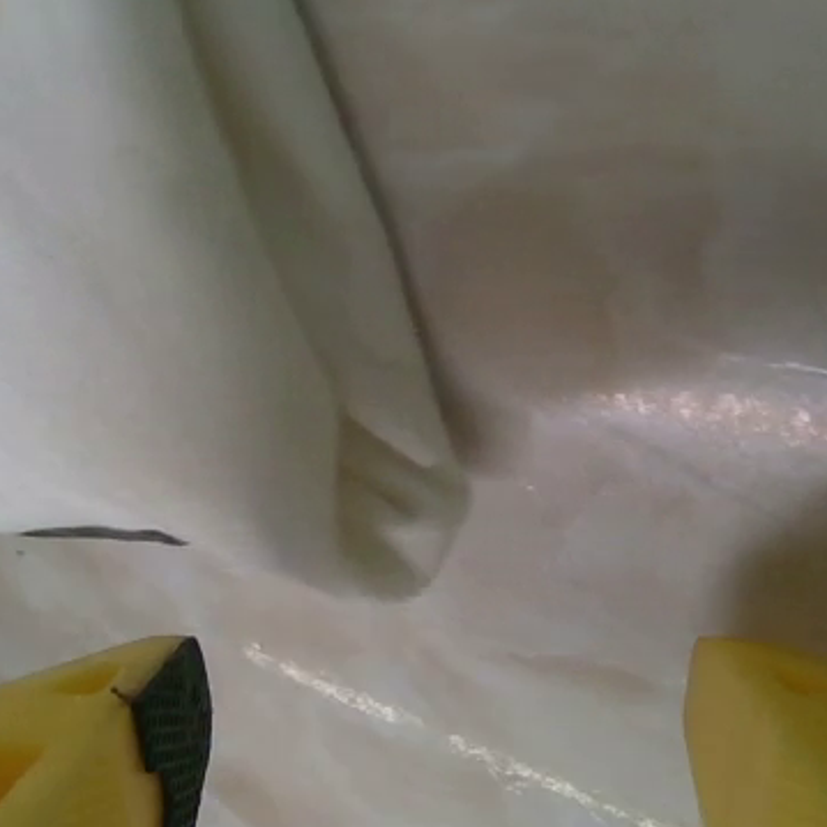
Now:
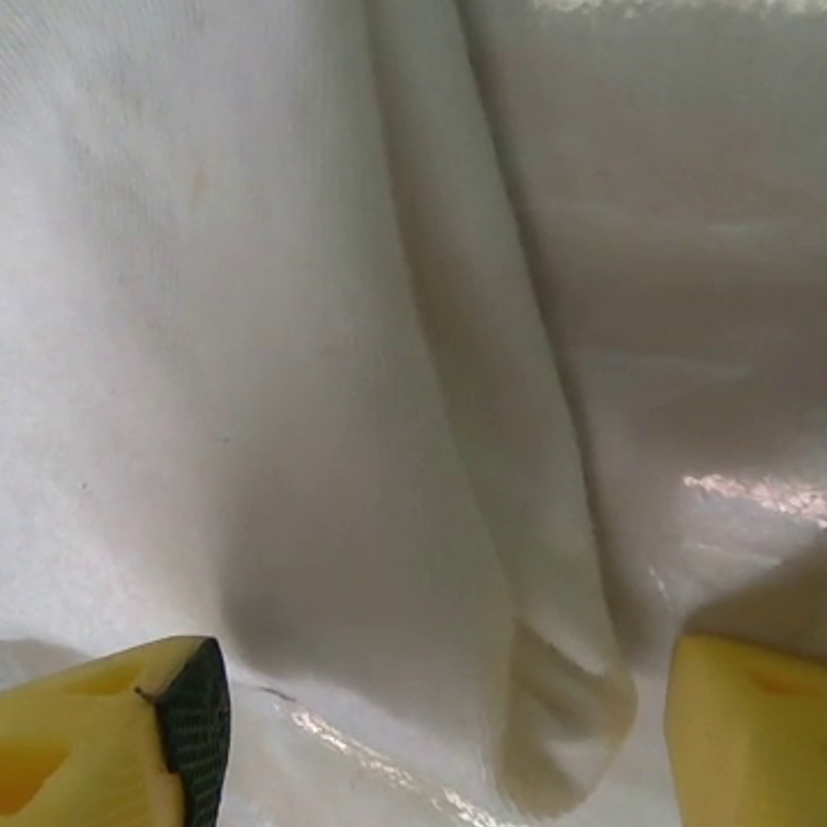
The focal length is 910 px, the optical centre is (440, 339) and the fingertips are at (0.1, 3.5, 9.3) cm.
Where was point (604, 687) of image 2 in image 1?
[437, 478]
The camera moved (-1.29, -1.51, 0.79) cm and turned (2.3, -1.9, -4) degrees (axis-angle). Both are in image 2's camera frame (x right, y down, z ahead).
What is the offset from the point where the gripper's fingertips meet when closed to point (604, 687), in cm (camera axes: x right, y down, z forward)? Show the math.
Match in image 1: (437, 478)
Lens distortion: small
Corrected for the turn = (437, 478) rotated by (-2.3, 1.9, 4) degrees = (456, 516)
Shift in y = 516 − 687 = -171 px
Pixels from centre = 516 − 339 = 177 px
Depth = (focal length × move down − pixels from centre × move ahead) ÷ shift = (910 × (-1.51) − 177 × 0.79) ÷ (-171) = (-1374.1 − 139.83) ÷ (-171) = -1513.93 ÷ (-171) = 8.9 cm
Right of the camera = (x − centre x) × depth ÷ focal length = (604 − 440) × 8.9 ÷ 910 = 1.6 cm
Down from the camera = (y − centre y) × depth ÷ focal length = (687 − 339) × 8.9 ÷ 910 = 3.4 cm
From the fingertips = (right, down, depth) − fingertips = (1.6, 3.4, 8.9) − (0.1, 3.5, 9.3) = (1.5, -0.1, -0.4) cm
Would the fingertips close on that exact spot? yes
